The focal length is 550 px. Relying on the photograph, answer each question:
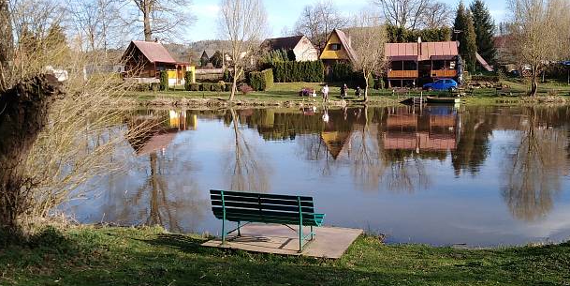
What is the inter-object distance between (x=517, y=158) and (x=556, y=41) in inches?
1895

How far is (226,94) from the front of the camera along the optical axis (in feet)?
172

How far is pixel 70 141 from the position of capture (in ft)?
29.8

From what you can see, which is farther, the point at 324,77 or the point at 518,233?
the point at 324,77

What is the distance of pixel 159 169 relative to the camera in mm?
17607

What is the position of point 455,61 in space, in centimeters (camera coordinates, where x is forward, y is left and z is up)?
(5909, -1860, 889)

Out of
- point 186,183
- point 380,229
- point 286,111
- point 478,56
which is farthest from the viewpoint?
point 478,56

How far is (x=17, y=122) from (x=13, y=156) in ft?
1.78

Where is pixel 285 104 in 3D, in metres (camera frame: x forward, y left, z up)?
(45.93, -0.10, 3.20)

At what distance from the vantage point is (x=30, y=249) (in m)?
6.85

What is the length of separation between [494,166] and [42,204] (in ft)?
45.3

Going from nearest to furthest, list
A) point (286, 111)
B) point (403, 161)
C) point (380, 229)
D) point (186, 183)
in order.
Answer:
point (380, 229) → point (186, 183) → point (403, 161) → point (286, 111)

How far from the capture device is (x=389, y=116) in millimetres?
36533

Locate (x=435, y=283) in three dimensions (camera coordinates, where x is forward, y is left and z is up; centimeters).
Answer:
(642, -178, -166)

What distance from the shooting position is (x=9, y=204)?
6962 mm

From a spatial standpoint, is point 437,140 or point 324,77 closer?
point 437,140

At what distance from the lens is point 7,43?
23.9 feet

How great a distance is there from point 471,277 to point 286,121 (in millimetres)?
27824

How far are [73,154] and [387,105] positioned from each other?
3828 centimetres

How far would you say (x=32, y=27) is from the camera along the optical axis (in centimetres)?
874

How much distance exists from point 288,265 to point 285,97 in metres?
44.5

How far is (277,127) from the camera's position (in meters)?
30.9

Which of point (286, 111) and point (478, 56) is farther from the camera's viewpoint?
point (478, 56)
